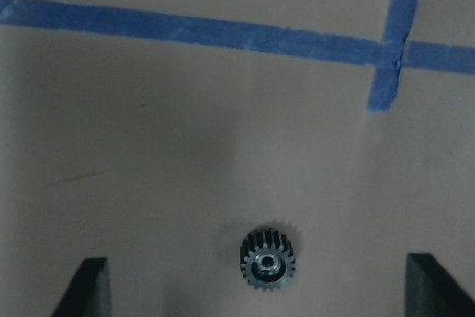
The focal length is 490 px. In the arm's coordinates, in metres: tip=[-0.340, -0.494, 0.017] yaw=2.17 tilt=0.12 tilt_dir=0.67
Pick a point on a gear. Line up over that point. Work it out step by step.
Gear: pixel (269, 257)
Where the gripper would land: (247, 215)
Error right in the picture ≈ 0.009 m
Error up in the picture ≈ -0.016 m
Picture right, in the arm's axes = (cos(yaw), sin(yaw)) = (cos(2.17), sin(2.17)) = (-0.564, 0.826)
Picture up, in the arm's axes = (-sin(yaw), cos(yaw)) = (-0.826, -0.564)
Move = error right * picture right + error up * picture up = 0.009 * (-0.564, 0.826) + (-0.016) * (-0.826, -0.564) = (0.008, 0.016) m
Goal = tip + move = (-0.340, -0.494) + (0.008, 0.016) = (-0.332, -0.478) m
Length of the move = sqrt(0.008^2 + 0.016^2) = 0.018 m
Already lined up (within 0.02 m)? 0.018 < 0.02, so yes
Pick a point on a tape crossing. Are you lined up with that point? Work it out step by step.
Tape crossing: pixel (387, 52)
Where the gripper would land: (247, 215)
Error right in the picture ≈ 0.052 m
Error up in the picture ≈ 0.065 m
Picture right, in the arm's axes = (cos(yaw), sin(yaw)) = (cos(2.17), sin(2.17)) = (-0.564, 0.826)
Picture up, in the arm's axes = (-sin(yaw), cos(yaw)) = (-0.826, -0.564)
Move = error right * picture right + error up * picture up = 0.052 * (-0.564, 0.826) + 0.065 * (-0.826, -0.564) = (-0.083, 0.006) m
Goal = tip + move = (-0.340, -0.494) + (-0.083, 0.006) = (-0.423, -0.488) m
Length of the move = sqrt((-0.083)^2 + 0.006^2) = 0.083 m
Lined up (within 0.02 m)? 0.083 >= 0.02, so no
